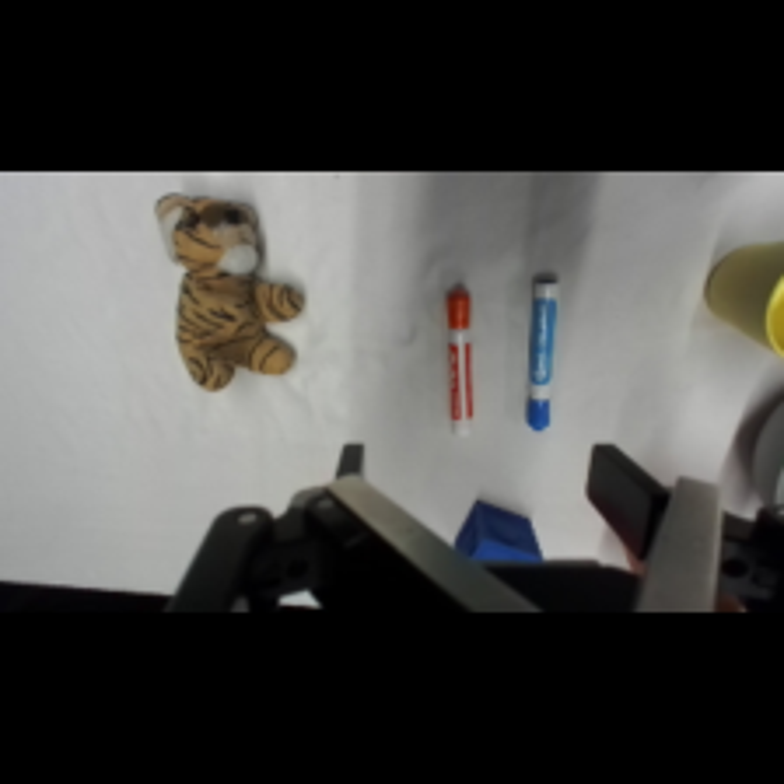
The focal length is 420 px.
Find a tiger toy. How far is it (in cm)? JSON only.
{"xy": [225, 288], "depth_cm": 32.4}
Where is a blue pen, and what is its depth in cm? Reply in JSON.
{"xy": [540, 351], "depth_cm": 34.4}
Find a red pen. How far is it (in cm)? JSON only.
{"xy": [460, 355], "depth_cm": 35.0}
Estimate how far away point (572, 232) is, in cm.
32.5
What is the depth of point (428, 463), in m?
0.41
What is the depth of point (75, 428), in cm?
42.0
